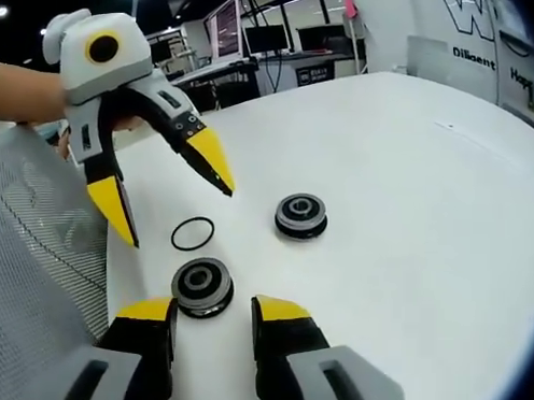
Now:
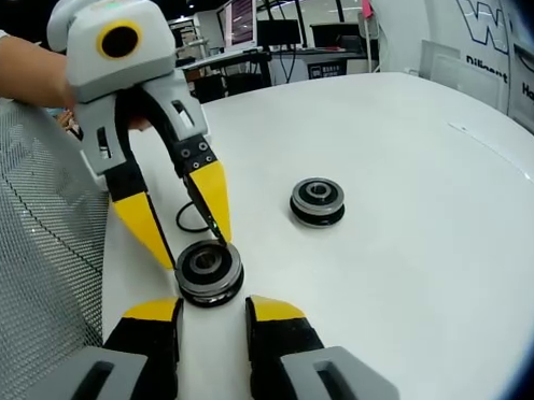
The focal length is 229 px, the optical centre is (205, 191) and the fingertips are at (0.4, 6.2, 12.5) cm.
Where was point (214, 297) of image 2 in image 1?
[207, 309]
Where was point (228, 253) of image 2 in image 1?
[218, 269]
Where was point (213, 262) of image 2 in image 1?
[205, 279]
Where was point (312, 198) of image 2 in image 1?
[295, 214]
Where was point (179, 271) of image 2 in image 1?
[175, 287]
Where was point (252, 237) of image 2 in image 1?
[240, 252]
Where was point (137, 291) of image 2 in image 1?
[135, 299]
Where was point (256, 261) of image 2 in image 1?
[245, 275]
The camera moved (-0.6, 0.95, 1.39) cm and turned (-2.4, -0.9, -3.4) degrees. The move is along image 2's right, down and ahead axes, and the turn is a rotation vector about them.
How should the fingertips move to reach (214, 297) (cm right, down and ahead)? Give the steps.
Same point in image 1: (207, 309)
Lens distortion: too large to triangulate
Estimated depth ≈ 12.1 cm
Right of the camera ≈ 0.5 cm
Down from the camera ≈ 6.0 cm
Offset = (right, down, depth) - fingertips = (0.5, 6.0, 12.1) - (0.4, 6.2, 12.5) = (0.1, -0.2, -0.4) cm
Would the fingertips close on that exact spot? yes
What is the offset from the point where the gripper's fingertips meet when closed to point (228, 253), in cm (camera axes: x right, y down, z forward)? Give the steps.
Same point in image 1: (218, 269)
Lens distortion: small
With the camera's turn undone = (218, 269) rotated by (2.4, 0.9, 3.4) degrees = (217, 259)
Parallax in x = 217 - 228 = -11 px
Pixels from centre = 217 - 205 = 12 px
Depth = (focal length × move right - pixels from centre × move ahead) / parallax = (229 × (-0.6) - 12 × 1.39) / (-11) = (-137.4 - 16.68) / (-11) = -154.08 / (-11) = 14.0 cm
Right of the camera = (x - centre x) × depth / focal length = (228 - 205) × 14.0 / 229 = 1.4 cm
Down from the camera = (y - centre y) × depth / focal length = (253 - 191) × 14.0 / 229 = 3.8 cm
Offset = (right, down, depth) - fingertips = (1.4, 3.8, 14.0) - (0.4, 6.2, 12.5) = (1.0, -2.4, 1.5) cm
Would the fingertips close on that exact spot? no
